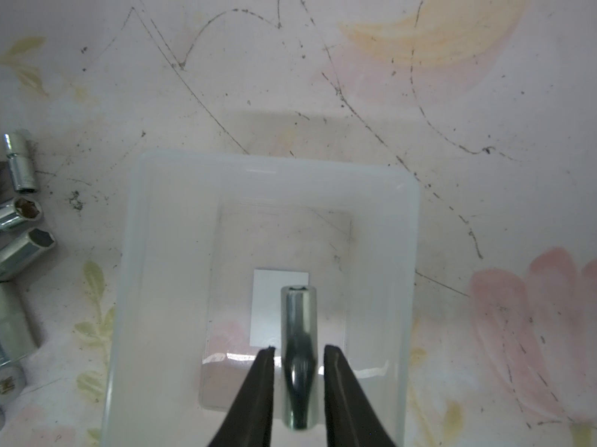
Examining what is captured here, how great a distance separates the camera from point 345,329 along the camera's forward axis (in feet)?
0.52

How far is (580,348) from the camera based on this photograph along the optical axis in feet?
0.52

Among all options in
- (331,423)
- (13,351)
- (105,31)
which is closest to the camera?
(331,423)

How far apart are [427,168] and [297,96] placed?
9.7 centimetres

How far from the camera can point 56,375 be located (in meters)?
0.17

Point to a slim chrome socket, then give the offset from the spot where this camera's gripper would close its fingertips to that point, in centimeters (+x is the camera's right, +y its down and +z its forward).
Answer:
[299, 328], offset (0.0, -1.5, -1.0)

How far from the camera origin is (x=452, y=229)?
0.16m

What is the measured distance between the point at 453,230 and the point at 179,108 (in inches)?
7.81

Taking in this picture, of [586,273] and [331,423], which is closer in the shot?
[331,423]

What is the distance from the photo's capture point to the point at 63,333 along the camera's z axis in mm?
168

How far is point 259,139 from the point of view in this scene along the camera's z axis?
16.8 centimetres

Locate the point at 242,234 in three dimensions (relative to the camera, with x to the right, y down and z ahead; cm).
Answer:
(-3.7, 0.7, 16.4)

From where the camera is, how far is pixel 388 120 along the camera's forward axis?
16.7 cm

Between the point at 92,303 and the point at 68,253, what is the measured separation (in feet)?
0.12

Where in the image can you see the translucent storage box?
(135, 270)

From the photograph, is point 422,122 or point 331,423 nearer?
point 331,423

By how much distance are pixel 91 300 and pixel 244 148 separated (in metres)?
0.14

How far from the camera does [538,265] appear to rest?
6.35 inches

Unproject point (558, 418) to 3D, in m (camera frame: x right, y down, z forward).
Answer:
(0.159, 0.112, 0.158)
